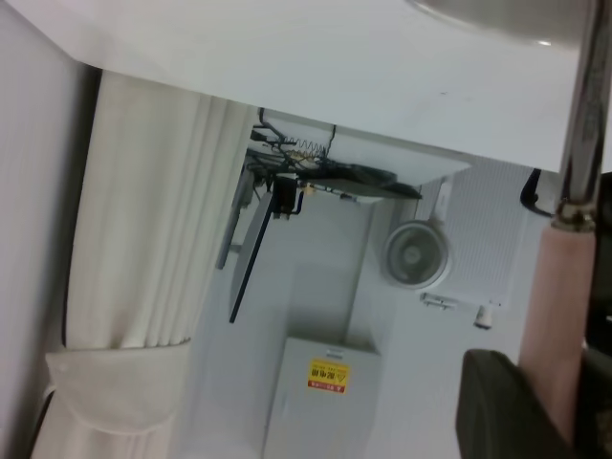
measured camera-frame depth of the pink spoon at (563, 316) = 11 centimeters
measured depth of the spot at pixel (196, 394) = 309 centimeters
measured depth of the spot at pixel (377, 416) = 303 centimeters
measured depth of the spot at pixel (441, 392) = 299 centimeters
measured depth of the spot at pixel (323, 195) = 294 centimeters
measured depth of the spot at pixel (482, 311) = 289 centimeters
